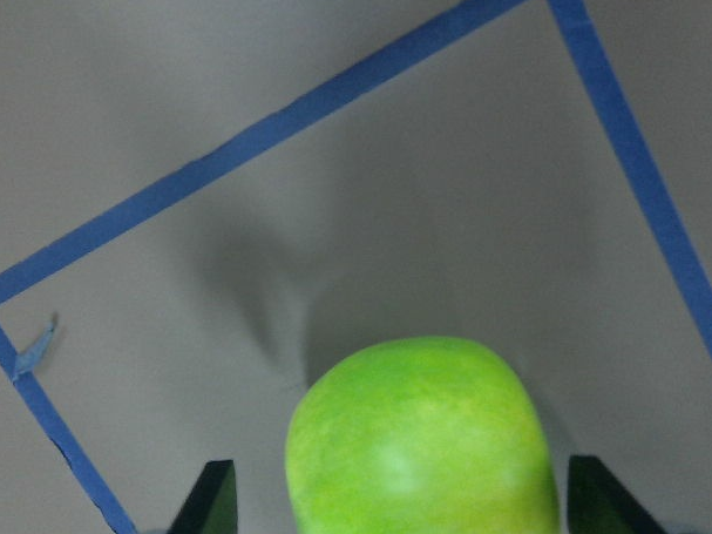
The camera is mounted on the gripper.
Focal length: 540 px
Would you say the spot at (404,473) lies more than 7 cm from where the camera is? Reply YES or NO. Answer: YES.
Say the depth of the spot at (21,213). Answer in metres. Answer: It's about 0.20 m away.
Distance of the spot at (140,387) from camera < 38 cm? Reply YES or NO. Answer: YES.
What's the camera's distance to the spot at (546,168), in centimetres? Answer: It's roughly 18 cm from the lens.
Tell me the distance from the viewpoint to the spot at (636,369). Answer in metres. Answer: It's about 0.19 m away.
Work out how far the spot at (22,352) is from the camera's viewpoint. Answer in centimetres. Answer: It's 21 cm away.
